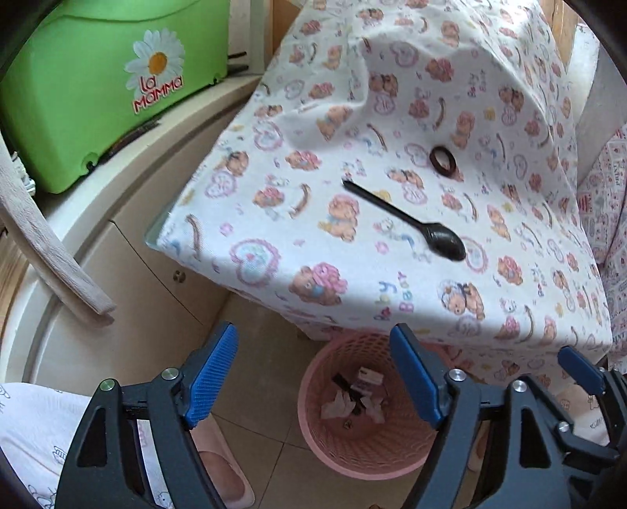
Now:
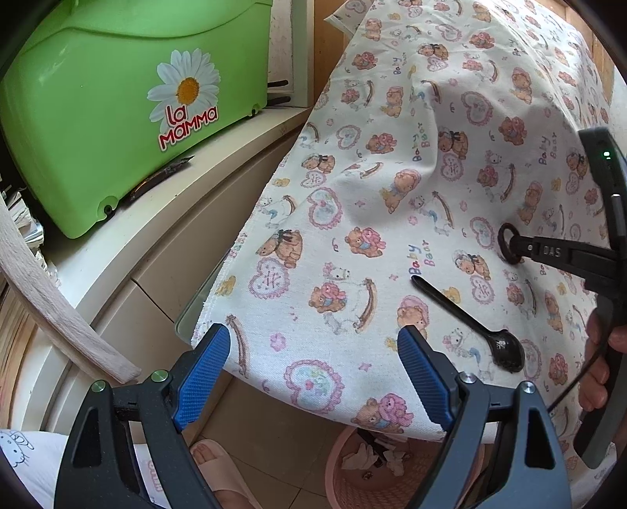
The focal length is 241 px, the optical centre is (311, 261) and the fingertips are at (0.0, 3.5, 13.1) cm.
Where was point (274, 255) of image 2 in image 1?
[225, 169]
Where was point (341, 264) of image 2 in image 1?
[282, 175]
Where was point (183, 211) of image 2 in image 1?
[154, 159]
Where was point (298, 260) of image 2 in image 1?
[245, 171]
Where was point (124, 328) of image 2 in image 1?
[101, 264]
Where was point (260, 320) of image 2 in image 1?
[212, 214]
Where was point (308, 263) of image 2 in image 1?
[253, 174]
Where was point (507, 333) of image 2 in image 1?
[442, 226]
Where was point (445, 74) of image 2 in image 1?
[377, 30]
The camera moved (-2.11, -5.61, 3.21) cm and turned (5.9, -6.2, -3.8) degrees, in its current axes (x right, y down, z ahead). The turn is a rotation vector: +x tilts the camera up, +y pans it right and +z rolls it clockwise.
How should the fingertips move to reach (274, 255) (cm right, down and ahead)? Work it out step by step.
Same point in image 1: (225, 169)
Lens distortion: too large to triangulate
Estimated depth ≈ 15.8 cm
Right of the camera = (x − centre x) × depth / focal length = (274 − 311) × 15.8 / 241 = -2.4 cm
Down from the camera = (y − centre y) × depth / focal length = (255 − 261) × 15.8 / 241 = -0.4 cm
Offset = (right, down, depth) − fingertips = (-2.4, -0.4, 15.8) − (0.0, 3.5, 13.1) = (-2.4, -3.9, 2.7) cm
Would closing now pinch that exact spot? no
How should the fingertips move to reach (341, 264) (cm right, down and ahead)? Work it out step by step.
Same point in image 1: (282, 175)
Lens distortion: too large to triangulate
Estimated depth ≈ 17.3 cm
Right of the camera = (x − centre x) × depth / focal length = (341 − 311) × 17.3 / 241 = 2.2 cm
Down from the camera = (y − centre y) × depth / focal length = (264 − 261) × 17.3 / 241 = 0.2 cm
Offset = (right, down, depth) − fingertips = (2.2, 0.2, 17.3) − (0.0, 3.5, 13.1) = (2.2, -3.3, 4.2) cm
Would closing now pinch that exact spot? no
